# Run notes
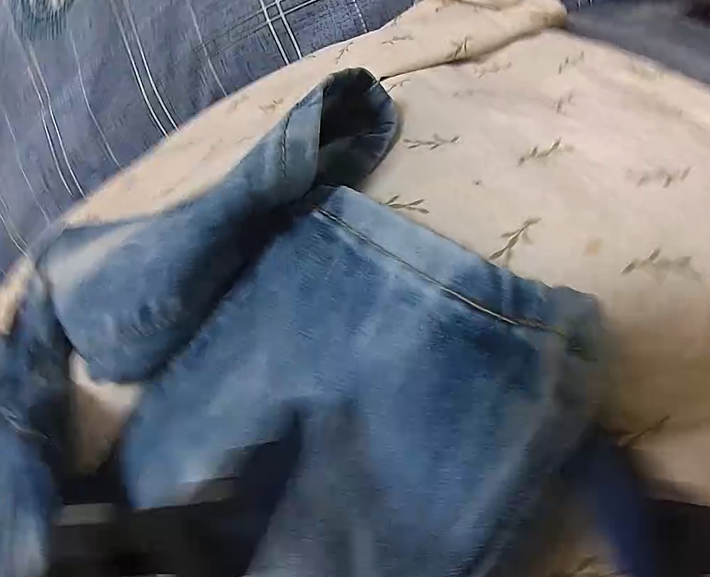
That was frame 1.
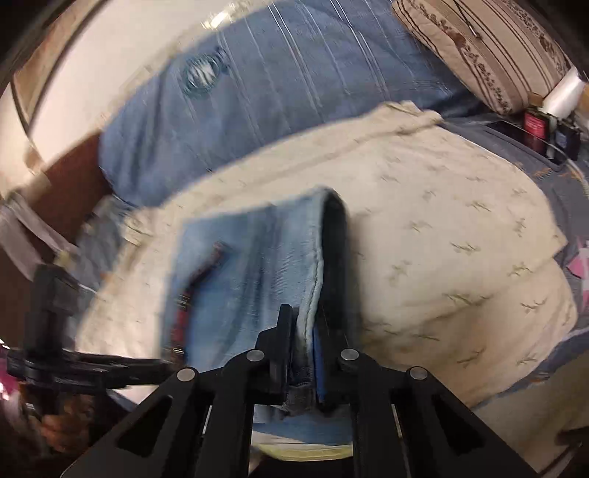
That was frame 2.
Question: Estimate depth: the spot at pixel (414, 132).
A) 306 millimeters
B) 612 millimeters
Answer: A) 306 millimeters

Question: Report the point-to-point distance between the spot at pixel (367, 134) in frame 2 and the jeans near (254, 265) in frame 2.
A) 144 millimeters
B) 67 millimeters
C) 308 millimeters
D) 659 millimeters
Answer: C) 308 millimeters

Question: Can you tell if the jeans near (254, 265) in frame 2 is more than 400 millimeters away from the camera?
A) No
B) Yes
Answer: A) No

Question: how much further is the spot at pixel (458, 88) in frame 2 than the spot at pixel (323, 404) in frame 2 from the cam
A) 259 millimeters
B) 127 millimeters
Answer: A) 259 millimeters

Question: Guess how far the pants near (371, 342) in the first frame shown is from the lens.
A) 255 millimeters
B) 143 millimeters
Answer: B) 143 millimeters

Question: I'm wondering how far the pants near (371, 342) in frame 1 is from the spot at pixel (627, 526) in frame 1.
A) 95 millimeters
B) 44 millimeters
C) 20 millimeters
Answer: A) 95 millimeters

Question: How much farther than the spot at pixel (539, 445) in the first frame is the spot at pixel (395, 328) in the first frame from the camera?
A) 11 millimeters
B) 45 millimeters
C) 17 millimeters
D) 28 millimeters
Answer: B) 45 millimeters

